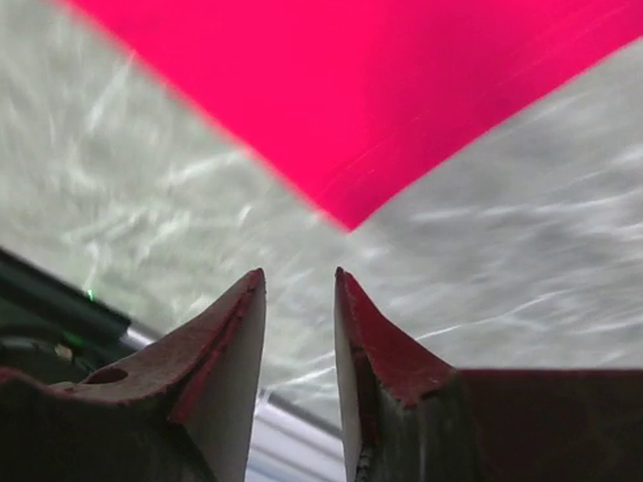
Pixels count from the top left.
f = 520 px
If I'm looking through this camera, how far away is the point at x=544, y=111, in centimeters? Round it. The point at x=544, y=111 sits about 18 centimeters away.
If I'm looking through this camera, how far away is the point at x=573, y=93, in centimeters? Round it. 18 centimeters.
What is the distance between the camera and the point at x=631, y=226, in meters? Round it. Estimated at 0.22 meters.
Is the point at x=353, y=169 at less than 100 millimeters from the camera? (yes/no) No
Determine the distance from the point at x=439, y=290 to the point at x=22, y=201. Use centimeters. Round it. approx 19 centimeters
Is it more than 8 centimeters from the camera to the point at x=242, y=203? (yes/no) Yes
